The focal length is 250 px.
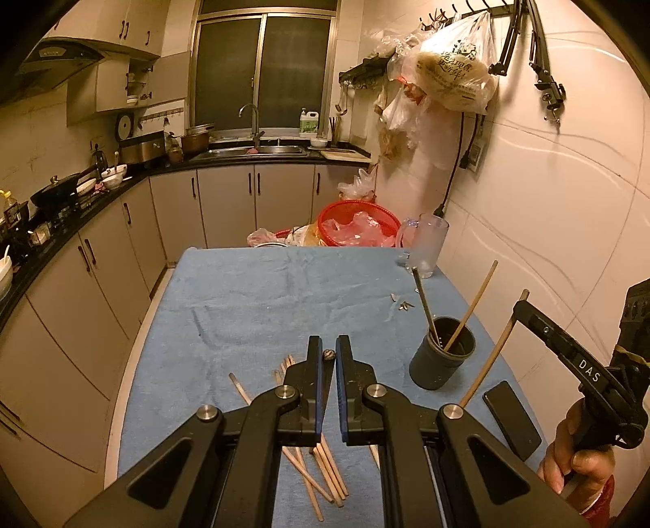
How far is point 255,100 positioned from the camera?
1.552 metres

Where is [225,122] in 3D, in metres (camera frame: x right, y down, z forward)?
(-0.806, -1.280, 1.623)

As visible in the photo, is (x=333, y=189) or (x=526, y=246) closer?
(x=526, y=246)

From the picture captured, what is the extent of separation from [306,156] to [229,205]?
0.576 metres

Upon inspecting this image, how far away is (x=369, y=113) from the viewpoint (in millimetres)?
1297

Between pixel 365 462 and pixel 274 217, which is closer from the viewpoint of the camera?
pixel 365 462

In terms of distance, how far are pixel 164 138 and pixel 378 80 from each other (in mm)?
1374

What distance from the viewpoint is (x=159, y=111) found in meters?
1.324

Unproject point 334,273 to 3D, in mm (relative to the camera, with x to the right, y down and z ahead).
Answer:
(24, -12, 588)

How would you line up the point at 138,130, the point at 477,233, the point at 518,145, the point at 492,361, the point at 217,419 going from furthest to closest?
the point at 138,130
the point at 477,233
the point at 518,145
the point at 492,361
the point at 217,419

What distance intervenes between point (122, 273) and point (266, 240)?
85.3 cm

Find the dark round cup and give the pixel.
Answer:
[443,353]

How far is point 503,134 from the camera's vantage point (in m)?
0.449

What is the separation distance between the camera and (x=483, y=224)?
23.51 inches

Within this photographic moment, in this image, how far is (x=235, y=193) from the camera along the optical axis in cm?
142.4

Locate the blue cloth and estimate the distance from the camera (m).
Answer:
(252,309), 0.469 m

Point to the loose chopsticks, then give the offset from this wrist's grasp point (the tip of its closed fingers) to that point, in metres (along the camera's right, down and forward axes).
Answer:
(321, 459), offset (-0.004, 0.200, 0.132)

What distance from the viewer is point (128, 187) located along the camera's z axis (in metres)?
0.990

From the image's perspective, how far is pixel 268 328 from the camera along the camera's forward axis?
43.7cm

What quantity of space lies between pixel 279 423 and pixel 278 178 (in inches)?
60.05
